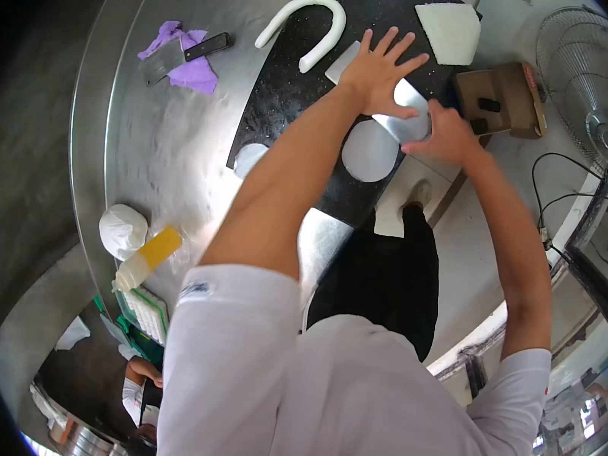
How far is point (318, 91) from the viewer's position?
0.36 meters

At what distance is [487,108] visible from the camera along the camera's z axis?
0.66 meters

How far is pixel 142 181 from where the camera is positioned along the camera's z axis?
572 mm

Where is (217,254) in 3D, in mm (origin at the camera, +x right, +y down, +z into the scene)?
(-66, 19, 168)

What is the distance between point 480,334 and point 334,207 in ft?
2.17

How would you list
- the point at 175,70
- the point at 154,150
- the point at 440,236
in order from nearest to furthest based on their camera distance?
the point at 175,70, the point at 154,150, the point at 440,236

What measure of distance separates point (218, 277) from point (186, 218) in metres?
0.52

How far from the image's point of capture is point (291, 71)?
351mm

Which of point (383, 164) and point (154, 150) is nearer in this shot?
point (383, 164)

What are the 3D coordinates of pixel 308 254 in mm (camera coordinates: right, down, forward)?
(11, 61, 549)

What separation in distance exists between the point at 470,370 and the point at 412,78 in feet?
2.90

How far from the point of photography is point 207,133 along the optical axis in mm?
465

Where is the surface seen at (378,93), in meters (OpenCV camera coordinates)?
(0.111, -0.212, 0.308)

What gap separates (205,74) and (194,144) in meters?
0.17

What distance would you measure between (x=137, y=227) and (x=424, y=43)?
81.8 cm

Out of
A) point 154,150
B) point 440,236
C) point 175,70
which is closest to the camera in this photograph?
point 175,70

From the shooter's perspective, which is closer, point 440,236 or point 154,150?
point 154,150

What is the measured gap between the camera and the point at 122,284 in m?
0.43

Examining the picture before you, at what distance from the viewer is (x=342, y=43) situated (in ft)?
1.00

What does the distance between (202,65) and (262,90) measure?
0.17 metres

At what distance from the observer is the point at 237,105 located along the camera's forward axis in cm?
41.9

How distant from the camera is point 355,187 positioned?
1.420 ft
